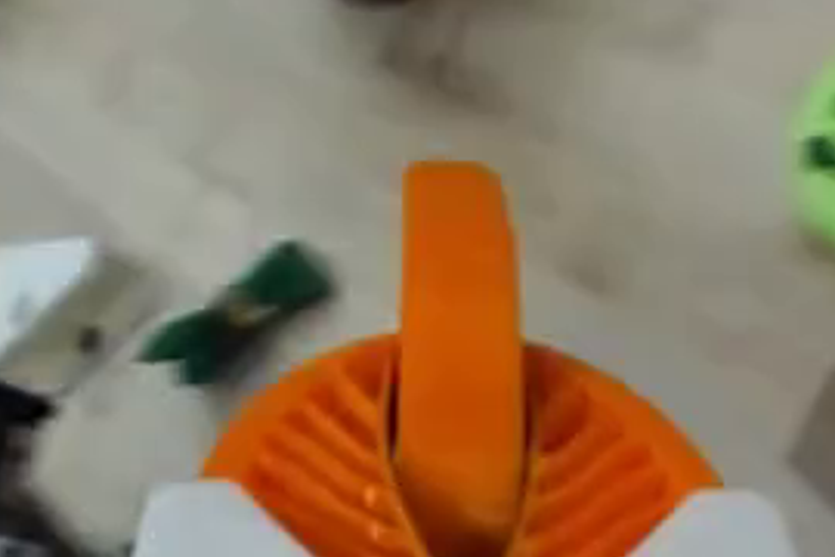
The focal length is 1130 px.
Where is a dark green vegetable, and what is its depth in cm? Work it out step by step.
Pixel: (236, 307)
Edge pixels: (171, 366), (319, 260)
Size in the image = √((319 - 171)² + (366 - 260)²) = 182 px
Physical size ≈ 8.6 cm
Distance = focal length × physical size / size in the image = 1130 × 8.6 / 182 = 53.4 cm
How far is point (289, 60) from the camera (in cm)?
58.2
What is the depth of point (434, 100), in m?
0.507
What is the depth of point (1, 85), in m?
0.772
